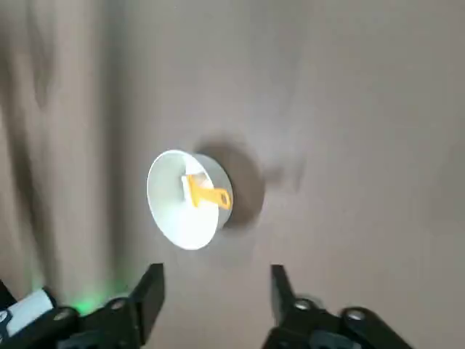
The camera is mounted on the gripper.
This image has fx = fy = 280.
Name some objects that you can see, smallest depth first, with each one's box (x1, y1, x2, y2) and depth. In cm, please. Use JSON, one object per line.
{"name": "yellow brush", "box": [182, 174, 231, 209], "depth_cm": 34.6}
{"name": "white cup", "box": [147, 150, 233, 250], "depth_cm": 35.6}

